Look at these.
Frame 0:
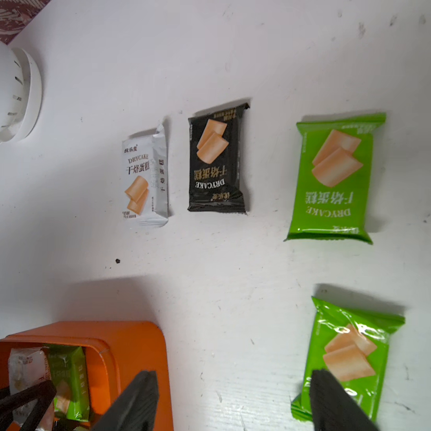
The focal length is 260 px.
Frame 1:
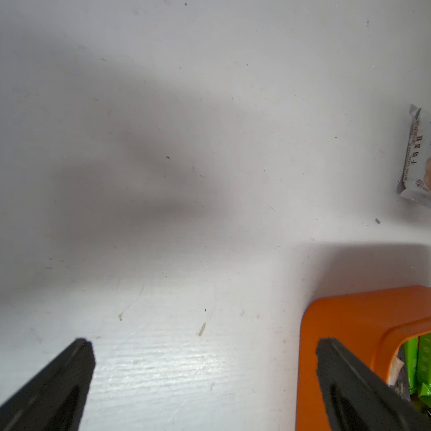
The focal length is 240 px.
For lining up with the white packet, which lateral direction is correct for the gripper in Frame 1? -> Right
